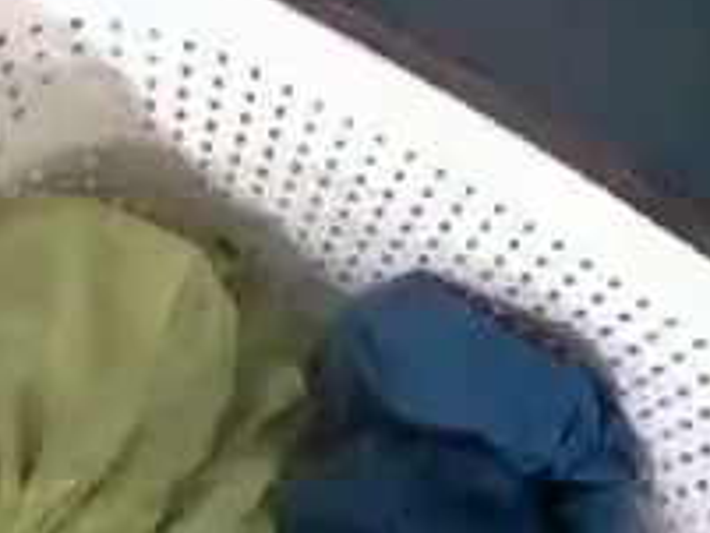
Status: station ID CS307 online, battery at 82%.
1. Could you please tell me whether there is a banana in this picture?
No, there isn't.
2. Which one is more in the foreground, point <44, 68> or point <365, 425>?
Point <44, 68>.
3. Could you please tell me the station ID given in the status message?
CS307
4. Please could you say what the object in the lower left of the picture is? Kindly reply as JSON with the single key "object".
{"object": "green cloth"}
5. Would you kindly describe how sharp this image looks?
The image is rather blurry and low in detail.
